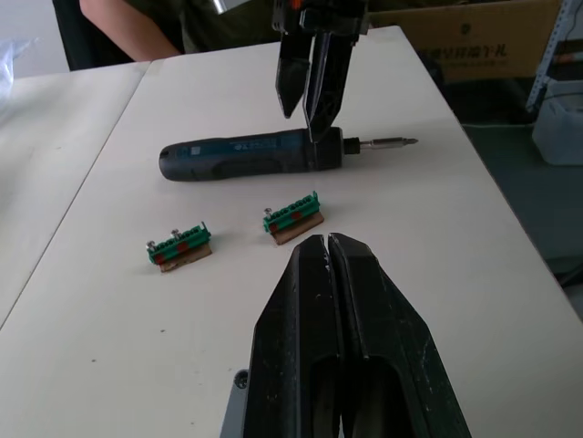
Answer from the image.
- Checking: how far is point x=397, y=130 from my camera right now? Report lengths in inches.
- That's 13.6 in.
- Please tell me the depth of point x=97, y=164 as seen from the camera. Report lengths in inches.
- 15.1 in from the camera.
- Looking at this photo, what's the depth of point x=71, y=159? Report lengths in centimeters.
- Close to 39.9 cm.
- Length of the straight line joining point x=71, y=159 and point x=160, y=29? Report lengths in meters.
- I get 0.385 m.
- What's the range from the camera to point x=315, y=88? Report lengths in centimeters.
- 24.1 cm.
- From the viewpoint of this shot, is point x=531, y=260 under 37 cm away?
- yes
